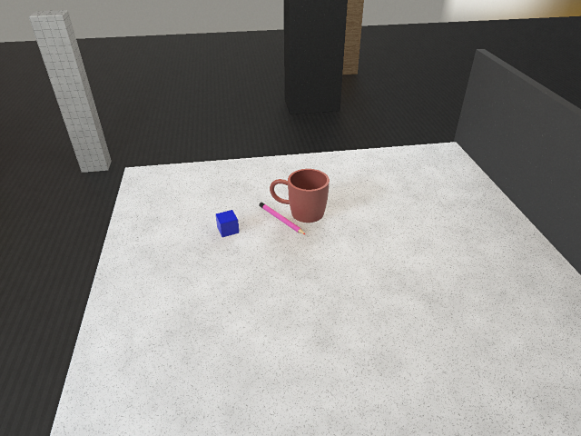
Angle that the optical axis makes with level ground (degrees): 38 degrees
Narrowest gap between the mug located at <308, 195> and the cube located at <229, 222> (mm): 91 mm
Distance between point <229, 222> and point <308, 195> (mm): 163 mm
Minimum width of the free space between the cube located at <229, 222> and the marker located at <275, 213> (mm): 73 mm
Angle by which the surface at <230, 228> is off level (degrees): 90 degrees
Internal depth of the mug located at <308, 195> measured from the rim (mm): 76 mm
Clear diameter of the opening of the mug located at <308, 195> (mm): 74 mm
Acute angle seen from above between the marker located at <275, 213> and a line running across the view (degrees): 48 degrees
